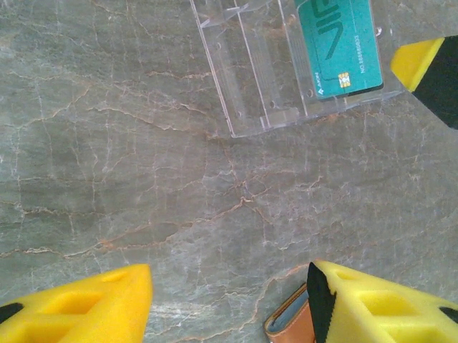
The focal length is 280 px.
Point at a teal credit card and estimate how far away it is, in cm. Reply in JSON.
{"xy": [338, 26], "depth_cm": 21.1}
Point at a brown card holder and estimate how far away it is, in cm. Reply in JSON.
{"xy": [290, 325], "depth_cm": 27.6}
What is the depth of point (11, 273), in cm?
18.1
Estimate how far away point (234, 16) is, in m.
0.253
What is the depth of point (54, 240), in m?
0.192
